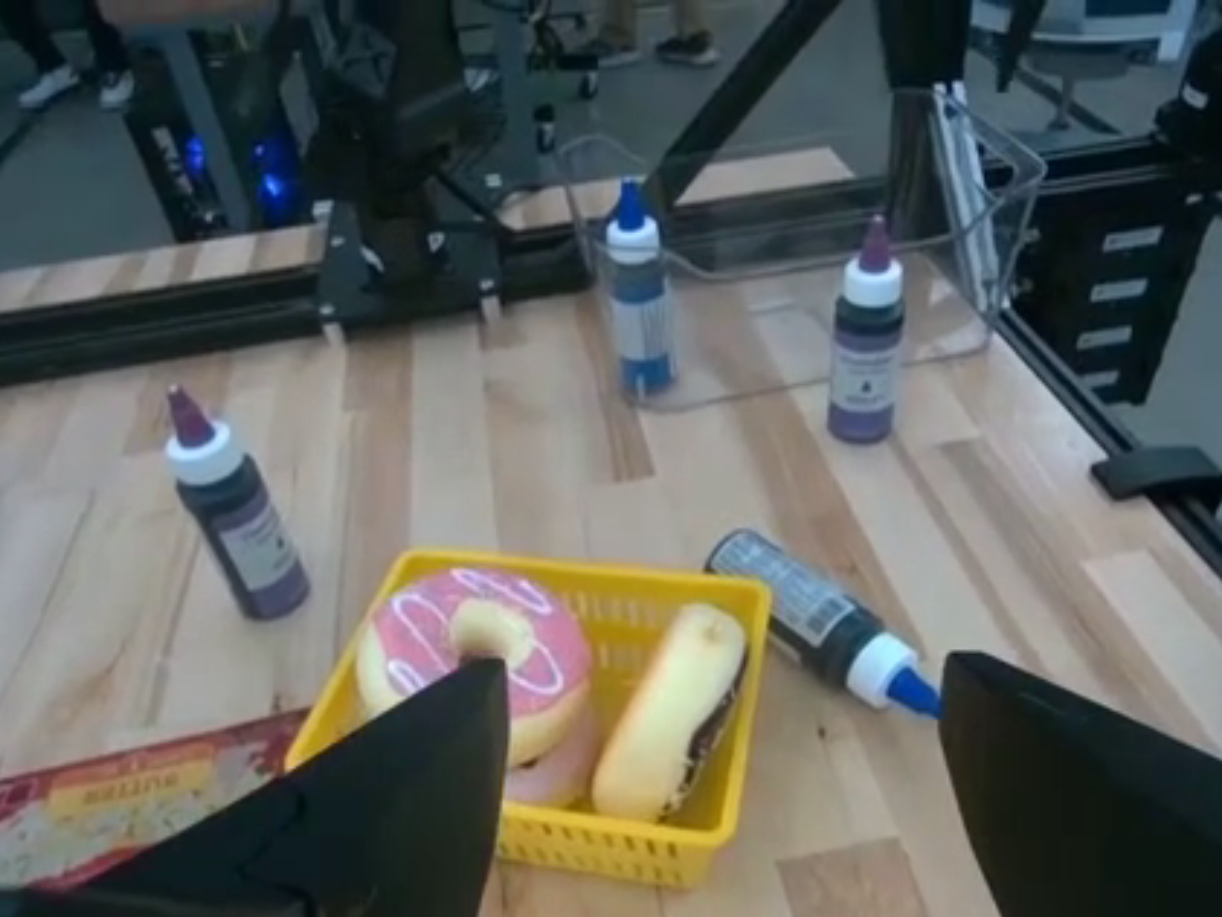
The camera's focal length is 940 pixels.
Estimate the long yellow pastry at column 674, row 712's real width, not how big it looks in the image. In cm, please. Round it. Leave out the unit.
3
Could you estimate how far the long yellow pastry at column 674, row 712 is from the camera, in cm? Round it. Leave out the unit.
30
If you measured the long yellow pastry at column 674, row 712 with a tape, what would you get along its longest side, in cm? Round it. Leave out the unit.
8
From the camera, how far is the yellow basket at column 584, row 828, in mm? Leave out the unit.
296
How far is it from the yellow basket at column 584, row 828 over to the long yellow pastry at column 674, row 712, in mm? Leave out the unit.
46
